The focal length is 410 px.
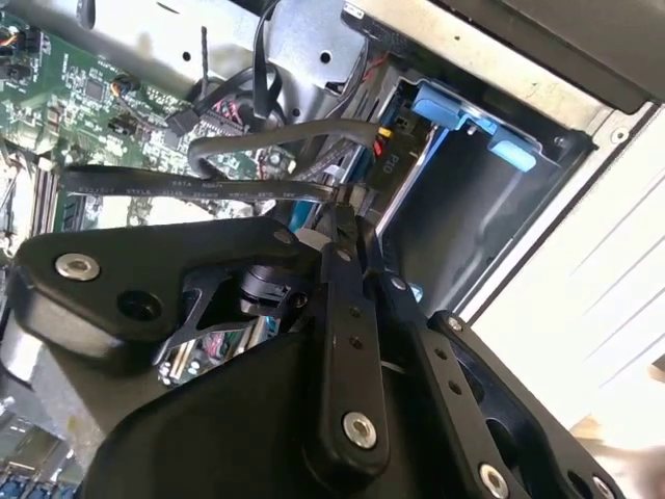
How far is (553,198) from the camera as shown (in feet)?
0.477

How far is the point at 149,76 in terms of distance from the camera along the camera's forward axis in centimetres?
28.3

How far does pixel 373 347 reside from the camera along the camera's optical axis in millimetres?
84

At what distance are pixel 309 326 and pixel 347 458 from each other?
3.7 cm

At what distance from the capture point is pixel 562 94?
0.411ft

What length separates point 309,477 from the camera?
0.201 ft

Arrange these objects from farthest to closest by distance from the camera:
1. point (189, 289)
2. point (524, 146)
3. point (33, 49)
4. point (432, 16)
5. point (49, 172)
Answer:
point (49, 172)
point (33, 49)
point (524, 146)
point (432, 16)
point (189, 289)

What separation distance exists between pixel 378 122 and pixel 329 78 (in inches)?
2.36

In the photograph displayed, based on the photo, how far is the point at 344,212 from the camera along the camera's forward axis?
144 millimetres

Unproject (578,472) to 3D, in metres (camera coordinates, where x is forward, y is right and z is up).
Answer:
(0.078, 0.047, -0.043)

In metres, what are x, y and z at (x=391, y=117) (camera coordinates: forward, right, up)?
(0.149, 0.022, 0.048)

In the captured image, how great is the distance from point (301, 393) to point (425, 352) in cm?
2.9

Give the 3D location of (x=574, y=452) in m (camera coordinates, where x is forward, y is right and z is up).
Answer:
(0.082, 0.049, -0.041)

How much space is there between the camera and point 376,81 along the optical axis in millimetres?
189

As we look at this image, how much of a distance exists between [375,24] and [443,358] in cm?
11.0

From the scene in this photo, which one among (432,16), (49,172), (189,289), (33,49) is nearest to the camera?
(189,289)

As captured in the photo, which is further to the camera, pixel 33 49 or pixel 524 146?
pixel 33 49

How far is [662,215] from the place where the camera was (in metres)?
0.312

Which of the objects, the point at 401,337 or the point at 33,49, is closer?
the point at 401,337

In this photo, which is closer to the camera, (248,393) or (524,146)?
(248,393)

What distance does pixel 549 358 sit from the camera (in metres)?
0.390
